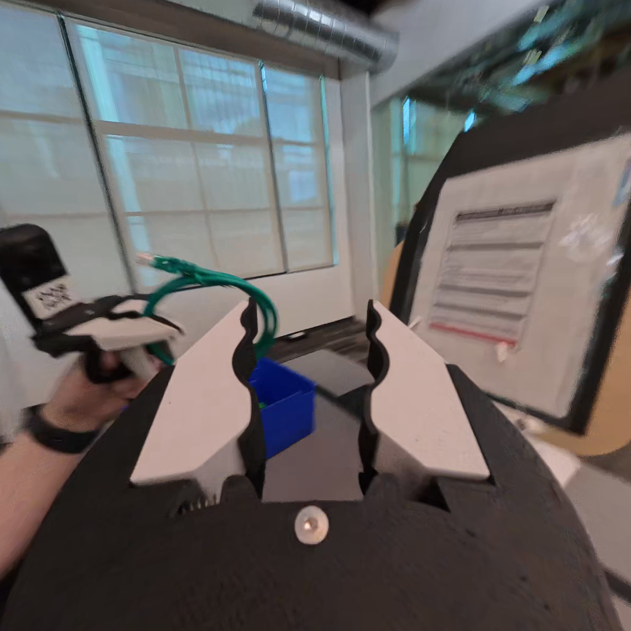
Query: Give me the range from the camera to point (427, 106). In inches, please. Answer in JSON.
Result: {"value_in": 168.3}
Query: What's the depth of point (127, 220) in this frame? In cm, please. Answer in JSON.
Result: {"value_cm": 250.6}
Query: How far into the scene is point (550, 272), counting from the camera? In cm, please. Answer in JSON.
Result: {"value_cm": 32.5}
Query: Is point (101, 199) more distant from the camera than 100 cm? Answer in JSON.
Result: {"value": true}
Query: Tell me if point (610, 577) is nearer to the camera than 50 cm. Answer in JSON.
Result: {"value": true}
